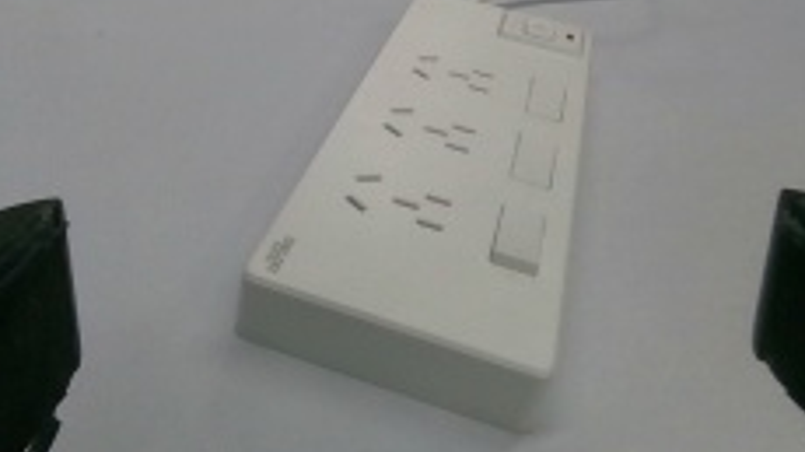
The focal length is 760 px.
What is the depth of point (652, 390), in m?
0.223
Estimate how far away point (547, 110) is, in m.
0.293
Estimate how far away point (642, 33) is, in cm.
42.0
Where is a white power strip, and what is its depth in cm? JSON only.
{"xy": [404, 275], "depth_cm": 21.3}
